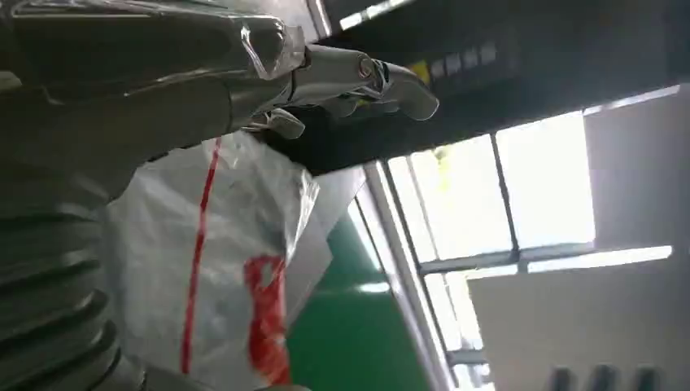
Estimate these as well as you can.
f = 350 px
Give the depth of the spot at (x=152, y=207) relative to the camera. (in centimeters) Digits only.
30.1
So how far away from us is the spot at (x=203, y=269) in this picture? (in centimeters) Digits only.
33.9
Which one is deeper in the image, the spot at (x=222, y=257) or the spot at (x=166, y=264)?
spot at (x=222, y=257)
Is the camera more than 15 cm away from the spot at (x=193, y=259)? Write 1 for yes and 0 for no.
1
